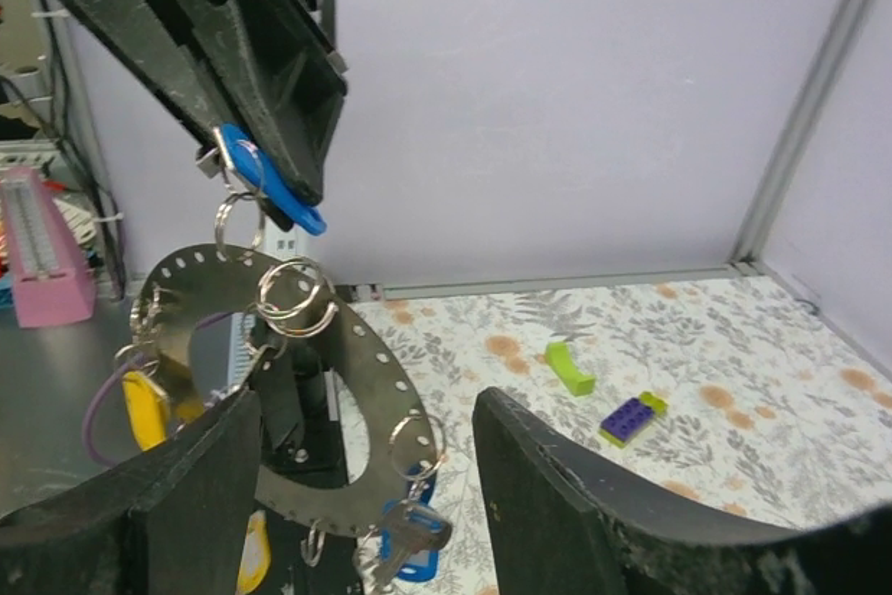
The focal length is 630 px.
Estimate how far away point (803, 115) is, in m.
0.911
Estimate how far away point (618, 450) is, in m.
0.688
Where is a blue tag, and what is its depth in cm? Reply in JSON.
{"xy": [248, 156], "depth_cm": 19.8}
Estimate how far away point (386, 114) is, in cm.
85.1
